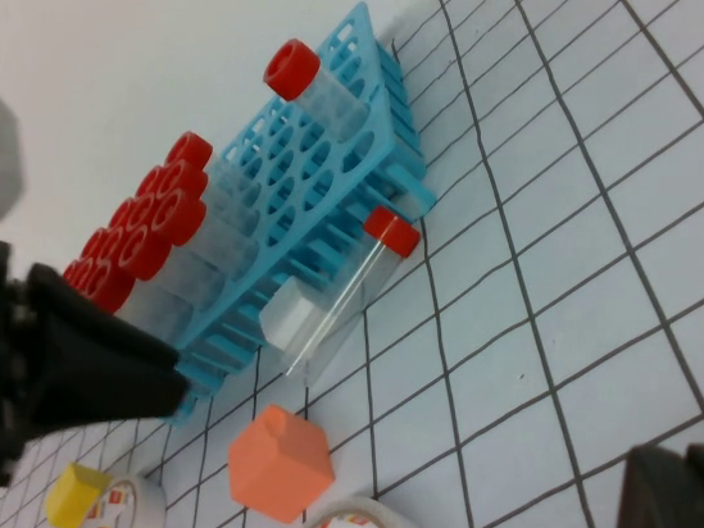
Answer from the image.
Q: Depth estimate for the yellow cube at pixel (x=76, y=494), please. Roughly is fine. Say it as you would aloud.
A: Forty-nine centimetres.
Q: Along the viewing direction, how far away is the spot at pixel (x=602, y=285)? Roughly is fine. Say it as you would aloud.
A: Thirty-one centimetres.
Q: the spot at pixel (x=31, y=130) further from lens than the spot at pixel (x=264, y=123)
A: Yep.
Q: I want the one farther from the camera, the spot at pixel (x=440, y=210) or the spot at pixel (x=472, y=470).
A: The spot at pixel (x=440, y=210).
Q: Given the spot at pixel (x=132, y=206) and the spot at pixel (x=498, y=228), return the one farther from the camera.
A: The spot at pixel (x=132, y=206).
Q: Distance of the yellow cube at pixel (x=76, y=494) relative to the spot at pixel (x=602, y=285)? Roughly is fine. Say it as you would aloud.
A: Thirty-six centimetres.
